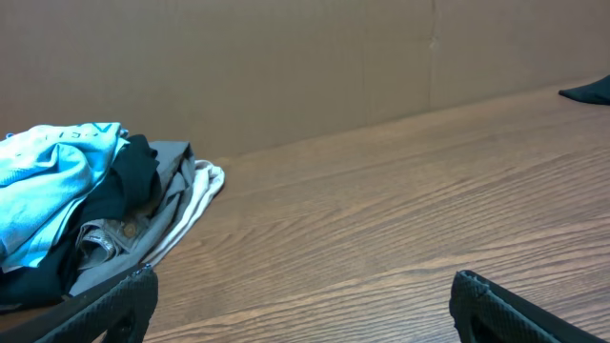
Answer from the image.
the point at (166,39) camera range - 19.5 in
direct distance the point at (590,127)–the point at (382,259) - 17.9 in
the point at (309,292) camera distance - 11.9 in
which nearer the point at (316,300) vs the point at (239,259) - the point at (316,300)
